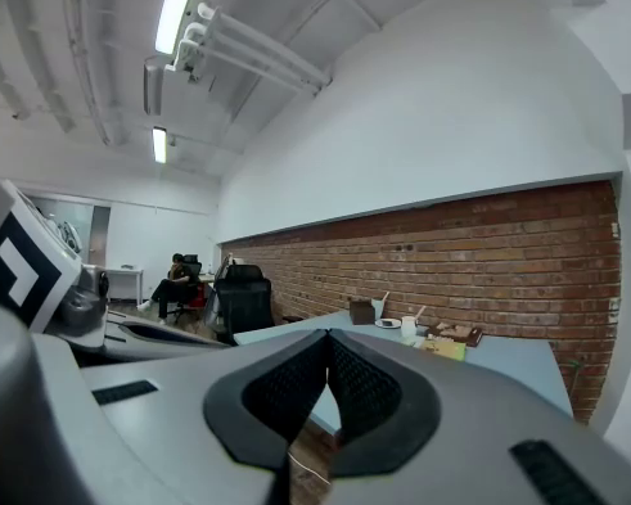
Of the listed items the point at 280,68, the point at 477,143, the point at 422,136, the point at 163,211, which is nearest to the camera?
the point at 477,143

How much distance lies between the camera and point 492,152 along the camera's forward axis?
579 millimetres

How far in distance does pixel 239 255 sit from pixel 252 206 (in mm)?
1129

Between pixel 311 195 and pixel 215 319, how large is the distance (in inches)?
69.52

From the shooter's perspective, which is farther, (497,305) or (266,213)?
(266,213)

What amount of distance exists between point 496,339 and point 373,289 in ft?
2.498

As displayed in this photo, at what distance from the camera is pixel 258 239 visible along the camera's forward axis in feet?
9.009

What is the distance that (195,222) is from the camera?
446.9 centimetres

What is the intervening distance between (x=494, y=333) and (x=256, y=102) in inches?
128.46

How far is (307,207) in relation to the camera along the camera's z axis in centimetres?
161.7

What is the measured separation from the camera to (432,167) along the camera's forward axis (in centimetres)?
80.9

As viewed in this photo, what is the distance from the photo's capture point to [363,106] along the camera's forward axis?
115.2 centimetres

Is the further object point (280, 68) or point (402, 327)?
point (280, 68)

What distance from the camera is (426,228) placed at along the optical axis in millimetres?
973

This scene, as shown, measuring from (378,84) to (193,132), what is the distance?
3258mm

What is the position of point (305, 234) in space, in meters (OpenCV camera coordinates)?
(-0.101, -0.172, 1.864)

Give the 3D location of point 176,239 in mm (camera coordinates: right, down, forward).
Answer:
(-3363, -264, 4216)

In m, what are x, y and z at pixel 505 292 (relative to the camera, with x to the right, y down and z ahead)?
(0.858, 0.201, 0.648)

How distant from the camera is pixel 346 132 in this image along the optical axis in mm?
1281

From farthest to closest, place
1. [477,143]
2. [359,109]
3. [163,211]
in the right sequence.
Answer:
[163,211], [359,109], [477,143]

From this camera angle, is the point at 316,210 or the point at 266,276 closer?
the point at 316,210

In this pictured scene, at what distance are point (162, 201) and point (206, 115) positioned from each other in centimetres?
275.0

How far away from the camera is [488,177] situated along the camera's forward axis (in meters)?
0.608
